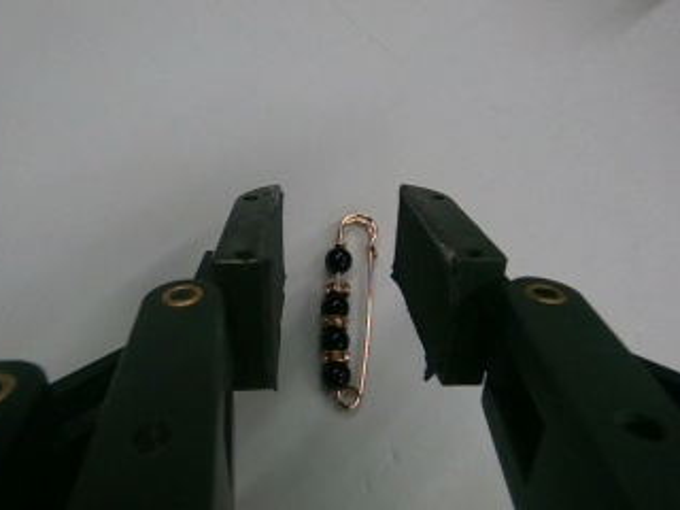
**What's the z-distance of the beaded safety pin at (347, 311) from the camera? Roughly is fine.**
I'd say 5 inches.

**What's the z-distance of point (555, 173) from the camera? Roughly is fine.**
I'd say 6 inches.

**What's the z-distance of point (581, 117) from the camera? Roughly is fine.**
I'd say 7 inches.

